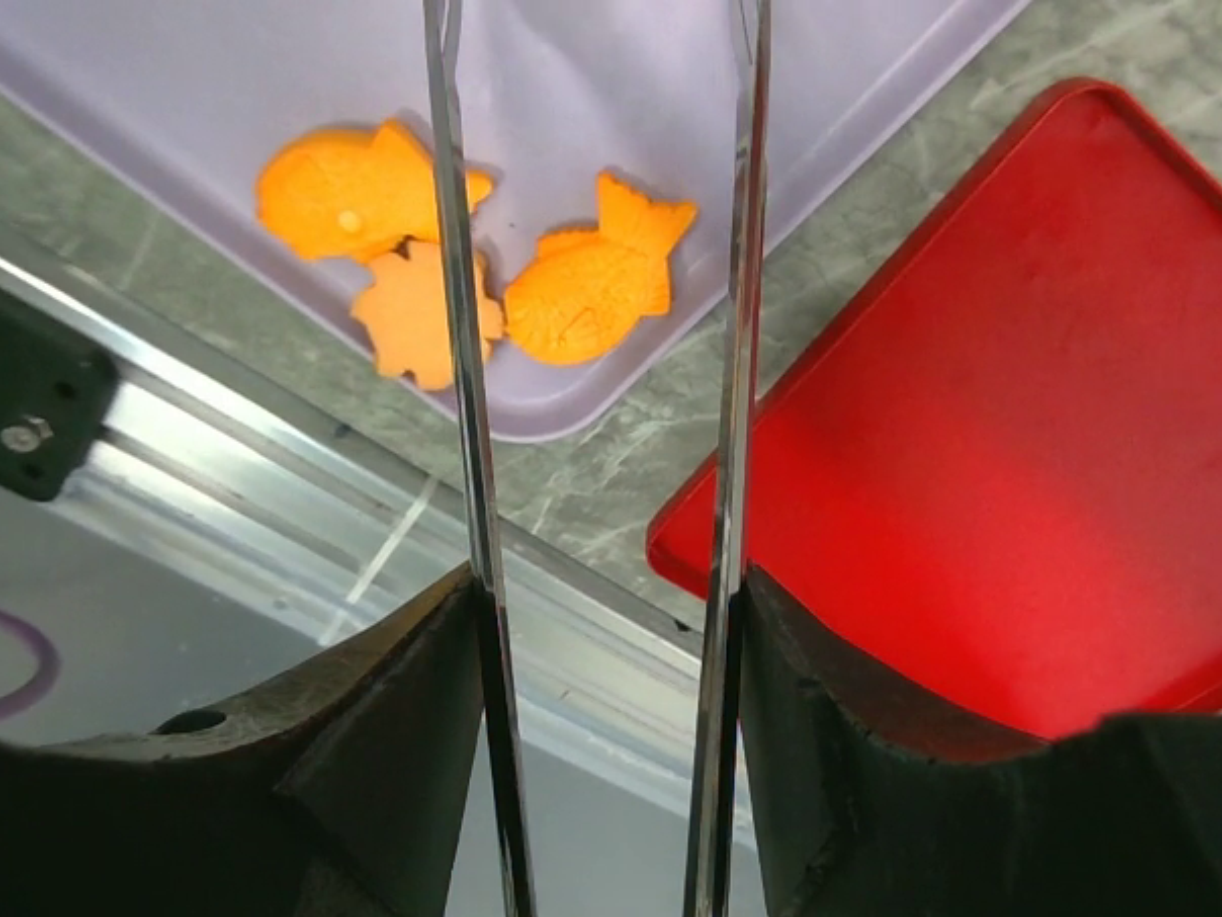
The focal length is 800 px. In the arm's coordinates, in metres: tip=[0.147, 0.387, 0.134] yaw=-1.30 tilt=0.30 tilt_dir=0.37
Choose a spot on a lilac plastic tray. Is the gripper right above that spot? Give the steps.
Lilac plastic tray: pixel (181, 96)
Where the gripper would land: (635, 345)
Gap right in the picture: about -0.122 m
Gap up in the picture: about 0.069 m
Picture right, in the arm's axes = (cos(yaw), sin(yaw)) = (cos(-1.30), sin(-1.30)) = (0.267, -0.964)
Picture up, in the arm's axes = (-sin(yaw), cos(yaw)) = (0.964, 0.267)
Move = gap right * picture right + gap up * picture up = -0.122 * (0.267, -0.964) + 0.069 * (0.964, 0.267) = (0.034, 0.136) m
Goal = tip + move = (0.147, 0.387) + (0.034, 0.136) = (0.181, 0.523) m
Length of the move = sqrt(0.034^2 + 0.136^2) = 0.140 m
Lined up (within 0.02 m)? 0.140 >= 0.02, so no
